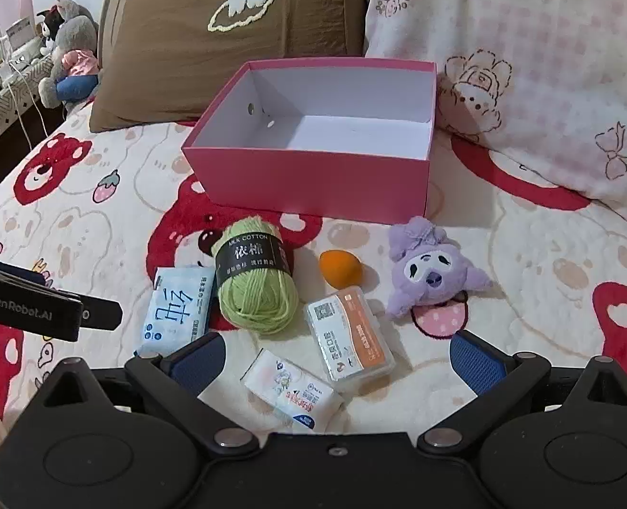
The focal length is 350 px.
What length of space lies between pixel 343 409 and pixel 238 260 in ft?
0.552

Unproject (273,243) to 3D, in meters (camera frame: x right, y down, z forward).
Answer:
(-0.040, -0.011, 0.353)

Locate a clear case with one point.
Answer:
(352,341)

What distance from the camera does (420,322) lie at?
33.3 cm

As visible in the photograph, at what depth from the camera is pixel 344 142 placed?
499mm

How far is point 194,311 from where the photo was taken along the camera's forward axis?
0.362 meters

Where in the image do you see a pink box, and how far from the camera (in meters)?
[313,180], 0.380 meters

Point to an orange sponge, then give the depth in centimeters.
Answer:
(339, 269), 35.7 centimeters

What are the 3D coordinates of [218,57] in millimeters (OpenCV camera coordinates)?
(-169, -338, 532)

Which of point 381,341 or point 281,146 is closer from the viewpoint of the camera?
point 381,341

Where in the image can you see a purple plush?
(432, 280)

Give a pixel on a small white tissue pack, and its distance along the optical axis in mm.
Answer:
(293,390), 299 mm

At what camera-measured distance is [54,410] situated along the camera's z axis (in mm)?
56

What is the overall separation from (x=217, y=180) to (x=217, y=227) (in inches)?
2.43

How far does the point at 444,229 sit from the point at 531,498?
377 mm

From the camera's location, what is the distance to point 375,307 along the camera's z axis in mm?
355

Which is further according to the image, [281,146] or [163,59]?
[163,59]

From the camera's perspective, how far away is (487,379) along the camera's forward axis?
0.099 metres

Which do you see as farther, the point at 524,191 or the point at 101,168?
the point at 101,168

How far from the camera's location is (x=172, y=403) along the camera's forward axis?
6.7cm

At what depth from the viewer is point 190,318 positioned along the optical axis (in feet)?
1.169

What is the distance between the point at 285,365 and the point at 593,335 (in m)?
0.316
